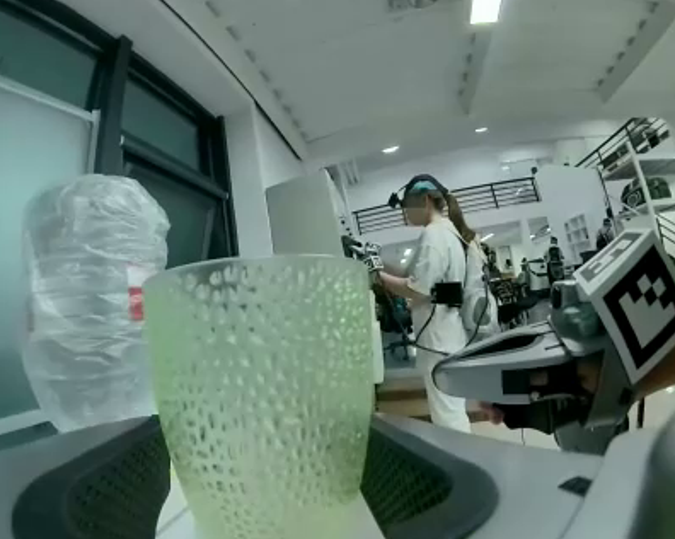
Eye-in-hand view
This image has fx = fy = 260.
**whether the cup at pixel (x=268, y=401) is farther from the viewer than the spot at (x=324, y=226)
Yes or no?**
no

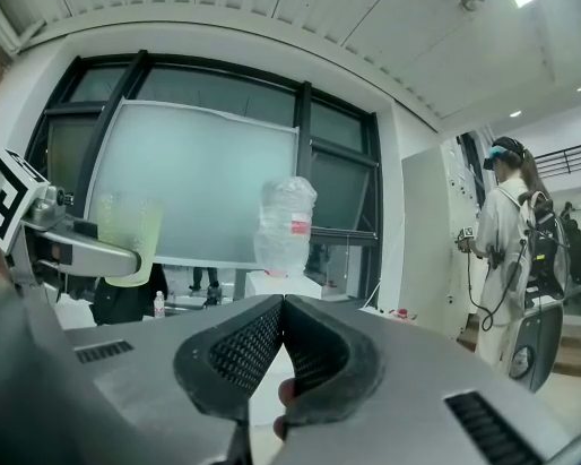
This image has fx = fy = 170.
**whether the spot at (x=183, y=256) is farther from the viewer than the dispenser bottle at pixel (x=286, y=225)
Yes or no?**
yes

